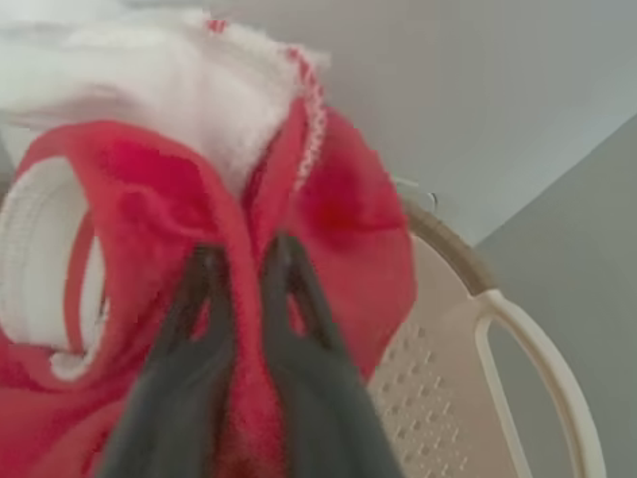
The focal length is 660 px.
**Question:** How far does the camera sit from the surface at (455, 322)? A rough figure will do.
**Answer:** 284 mm.

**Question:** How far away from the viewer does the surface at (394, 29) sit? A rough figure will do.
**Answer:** Looks like 198 mm.

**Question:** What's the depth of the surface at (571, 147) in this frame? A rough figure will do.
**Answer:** Roughly 291 mm from the viewpoint.

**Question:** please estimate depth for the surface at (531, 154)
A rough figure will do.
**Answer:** 288 mm, roughly.

